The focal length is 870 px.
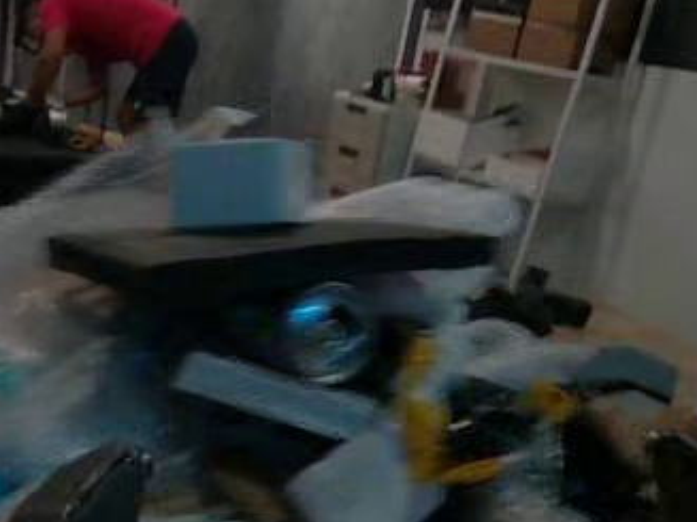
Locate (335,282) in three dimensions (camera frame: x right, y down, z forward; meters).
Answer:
(-0.007, 0.012, 0.448)

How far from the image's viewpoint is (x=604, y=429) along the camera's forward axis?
16.88 inches

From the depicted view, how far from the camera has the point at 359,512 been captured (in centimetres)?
38.3

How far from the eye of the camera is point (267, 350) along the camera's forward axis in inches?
16.90

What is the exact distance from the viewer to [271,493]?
40.1 centimetres

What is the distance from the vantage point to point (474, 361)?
1.463 ft

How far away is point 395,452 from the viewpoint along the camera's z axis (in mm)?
405

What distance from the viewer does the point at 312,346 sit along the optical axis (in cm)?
42.7

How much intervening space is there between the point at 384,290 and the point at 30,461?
0.212 m

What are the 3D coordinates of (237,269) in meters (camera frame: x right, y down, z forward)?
(-0.052, 0.004, 0.403)

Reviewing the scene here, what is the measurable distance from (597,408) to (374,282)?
0.136m

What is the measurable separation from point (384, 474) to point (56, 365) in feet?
0.552

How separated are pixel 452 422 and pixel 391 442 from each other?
0.032m

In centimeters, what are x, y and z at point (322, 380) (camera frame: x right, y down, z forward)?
(-1.3, 5.9, 42.6)

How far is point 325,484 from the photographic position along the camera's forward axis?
388 millimetres

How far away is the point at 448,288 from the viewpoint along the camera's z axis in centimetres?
53.7

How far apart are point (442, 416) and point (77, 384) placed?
0.580 feet
